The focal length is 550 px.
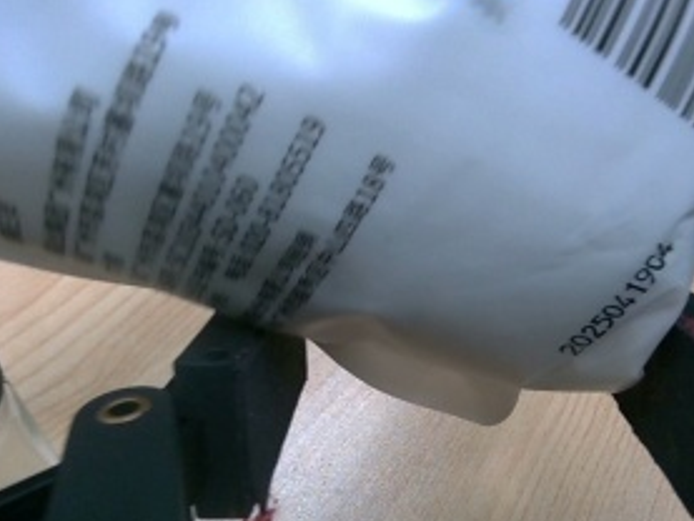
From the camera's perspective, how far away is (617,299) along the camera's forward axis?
6.5 centimetres

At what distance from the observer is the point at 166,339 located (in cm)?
19.3

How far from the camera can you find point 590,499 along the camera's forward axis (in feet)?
0.46

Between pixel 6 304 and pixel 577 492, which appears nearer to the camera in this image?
pixel 577 492

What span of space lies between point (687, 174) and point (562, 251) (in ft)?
0.06

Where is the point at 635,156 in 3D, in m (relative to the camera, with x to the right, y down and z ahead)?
(0.032, -0.012, 0.058)

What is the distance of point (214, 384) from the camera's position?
0.218 ft

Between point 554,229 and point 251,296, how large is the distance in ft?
0.12

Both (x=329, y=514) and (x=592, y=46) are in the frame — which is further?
(x=329, y=514)

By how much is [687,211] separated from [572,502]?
0.11m

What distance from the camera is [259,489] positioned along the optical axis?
0.07m

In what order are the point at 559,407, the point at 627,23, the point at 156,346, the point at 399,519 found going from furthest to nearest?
the point at 156,346 → the point at 559,407 → the point at 399,519 → the point at 627,23

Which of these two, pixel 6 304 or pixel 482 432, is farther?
pixel 6 304

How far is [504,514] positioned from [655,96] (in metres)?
0.12

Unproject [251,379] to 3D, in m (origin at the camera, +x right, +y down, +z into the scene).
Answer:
(-0.012, 0.015, 0.069)

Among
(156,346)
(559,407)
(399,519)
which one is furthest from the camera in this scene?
(156,346)

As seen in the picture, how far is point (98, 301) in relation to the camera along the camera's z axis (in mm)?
209

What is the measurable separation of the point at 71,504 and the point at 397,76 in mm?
51

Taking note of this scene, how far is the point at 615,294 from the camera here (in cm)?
6.4

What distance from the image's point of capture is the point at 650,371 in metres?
0.08

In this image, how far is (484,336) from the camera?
6.9cm

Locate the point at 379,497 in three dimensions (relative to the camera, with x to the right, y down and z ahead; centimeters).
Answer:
(0.9, 6.4, 14.5)
